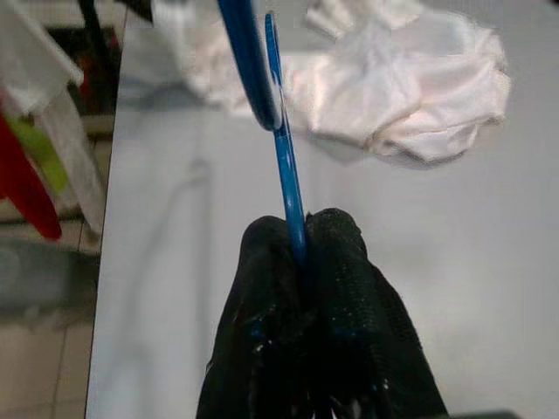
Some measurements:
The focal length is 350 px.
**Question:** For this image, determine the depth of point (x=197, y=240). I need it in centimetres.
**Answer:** 24.8 centimetres

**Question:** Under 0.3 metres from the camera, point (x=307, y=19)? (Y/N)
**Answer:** N

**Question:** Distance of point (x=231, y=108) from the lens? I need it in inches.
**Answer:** 13.7 inches

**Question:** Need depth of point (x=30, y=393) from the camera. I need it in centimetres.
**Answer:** 82.0 centimetres

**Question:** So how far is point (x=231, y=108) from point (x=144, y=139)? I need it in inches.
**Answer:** 3.5 inches

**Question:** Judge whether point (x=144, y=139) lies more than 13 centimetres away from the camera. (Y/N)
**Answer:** Y

